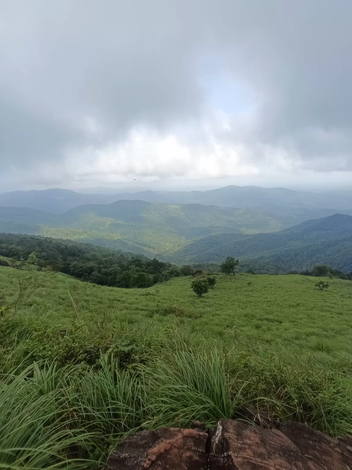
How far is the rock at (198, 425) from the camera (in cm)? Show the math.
Edge pixels: (190, 424), (205, 428)
True span ≈ 15.1 cm
Span in the image = sqrt((205 - 190)^2 + (428 - 424)^2) = 16 px
Focal length ≈ 210 px
Distance = focal length * true span / span in the image = 210 * 15.1 / 16 = 198.2 cm
